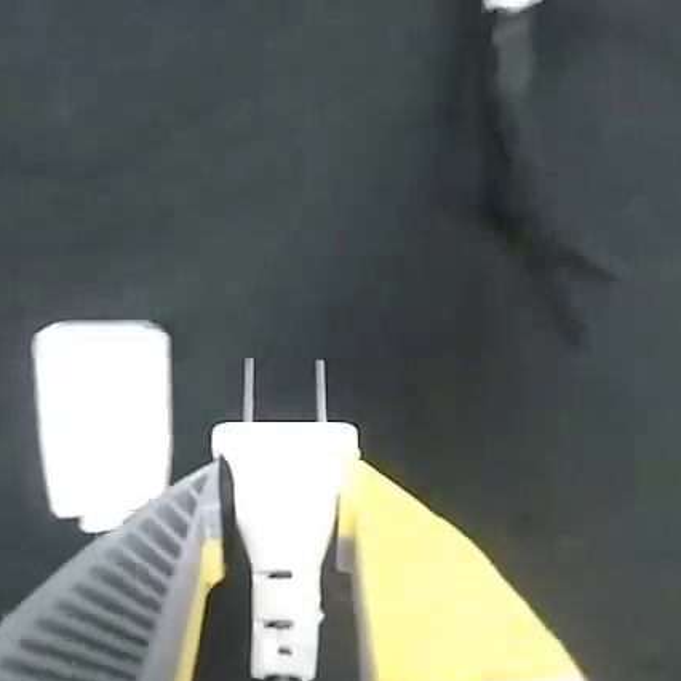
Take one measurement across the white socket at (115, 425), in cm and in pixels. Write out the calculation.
Real size: about 3.7 cm
Edges: (37, 428), (172, 424)
Apparent size = sqrt((172 - 37)^2 + (428 - 424)^2) = 135 px
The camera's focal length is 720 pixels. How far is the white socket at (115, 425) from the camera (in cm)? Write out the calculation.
Distance = focal length * real size / apparent size = 720 * 3.7 / 135 = 19.7 cm
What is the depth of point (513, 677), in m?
0.078
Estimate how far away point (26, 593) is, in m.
0.212
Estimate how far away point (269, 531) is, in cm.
12.2
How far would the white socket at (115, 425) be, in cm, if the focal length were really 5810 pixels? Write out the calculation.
Distance = focal length * real size / apparent size = 5810 * 3.7 / 135 = 159.2 cm
